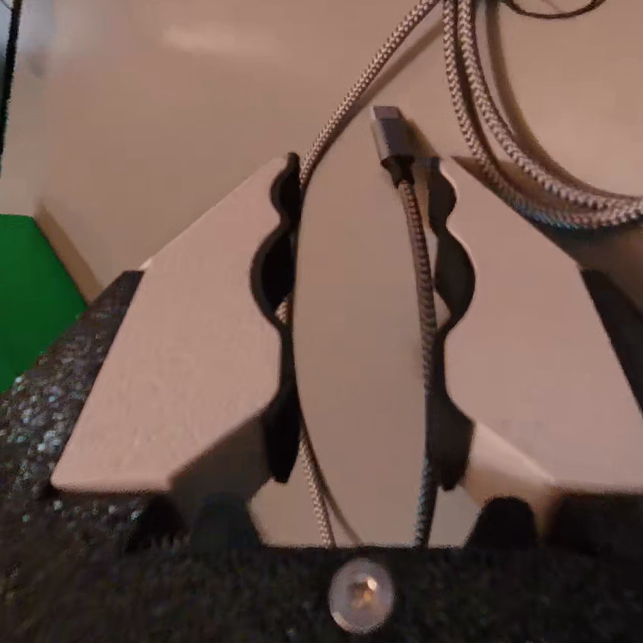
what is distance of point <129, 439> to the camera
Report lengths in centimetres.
7.4
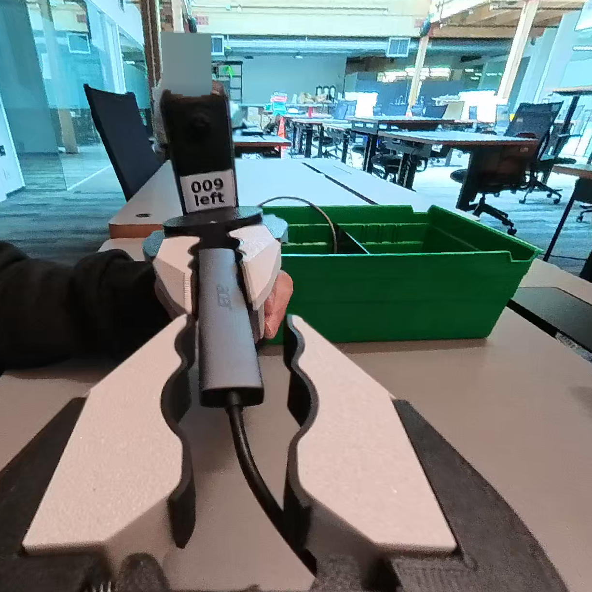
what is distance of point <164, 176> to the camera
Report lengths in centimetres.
131.9
